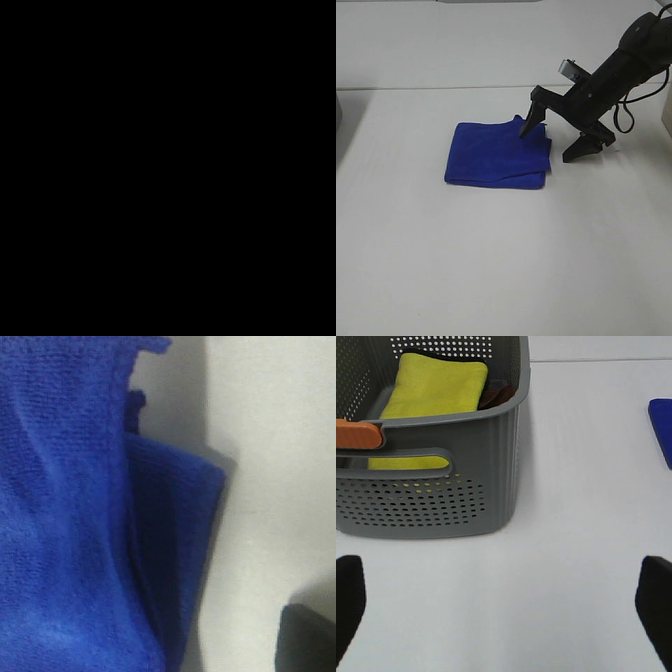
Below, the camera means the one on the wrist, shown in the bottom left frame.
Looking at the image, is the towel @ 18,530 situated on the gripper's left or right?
Pretty sure it's left.
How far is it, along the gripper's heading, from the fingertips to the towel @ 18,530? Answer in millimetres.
29 millimetres or so.
